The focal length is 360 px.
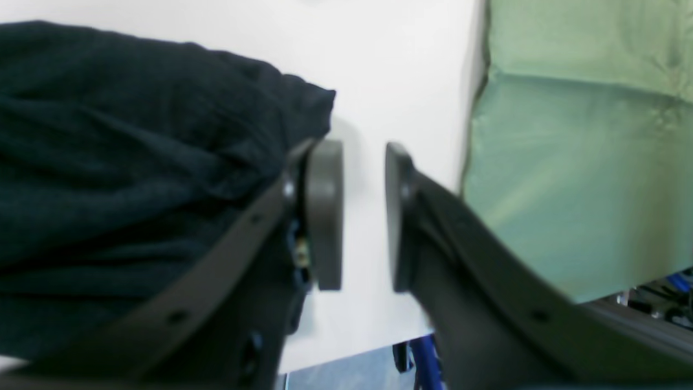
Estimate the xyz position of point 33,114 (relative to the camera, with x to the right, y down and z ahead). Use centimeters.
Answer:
(-11.3, -2.9, 13.2)

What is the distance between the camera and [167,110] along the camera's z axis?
15.2 cm

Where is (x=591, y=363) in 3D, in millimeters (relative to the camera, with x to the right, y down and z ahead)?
(33, 23, 47)

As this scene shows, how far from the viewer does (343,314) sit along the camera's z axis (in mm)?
226

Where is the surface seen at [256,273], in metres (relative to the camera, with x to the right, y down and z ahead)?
(-0.019, 0.017, 0.076)

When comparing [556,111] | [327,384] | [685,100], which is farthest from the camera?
[327,384]

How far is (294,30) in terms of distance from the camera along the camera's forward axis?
184 mm

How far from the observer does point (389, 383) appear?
1.225 metres

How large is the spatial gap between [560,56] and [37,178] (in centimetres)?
33.8

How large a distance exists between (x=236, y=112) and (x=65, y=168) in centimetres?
6.7

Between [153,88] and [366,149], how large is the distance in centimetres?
11.4

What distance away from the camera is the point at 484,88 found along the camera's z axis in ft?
0.809

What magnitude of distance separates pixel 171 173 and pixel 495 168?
0.223 metres

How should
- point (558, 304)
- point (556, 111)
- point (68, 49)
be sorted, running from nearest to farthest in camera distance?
point (558, 304) → point (68, 49) → point (556, 111)

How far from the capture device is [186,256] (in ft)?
0.541

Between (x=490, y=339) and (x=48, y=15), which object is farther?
(x=48, y=15)

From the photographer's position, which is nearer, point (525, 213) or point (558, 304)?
point (558, 304)

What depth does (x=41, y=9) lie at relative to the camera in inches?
5.49

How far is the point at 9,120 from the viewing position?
5.09 inches

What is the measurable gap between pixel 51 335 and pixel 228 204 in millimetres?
88

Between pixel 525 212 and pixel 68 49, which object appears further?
pixel 525 212

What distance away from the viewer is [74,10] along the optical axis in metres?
0.144

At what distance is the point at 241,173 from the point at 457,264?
114 mm
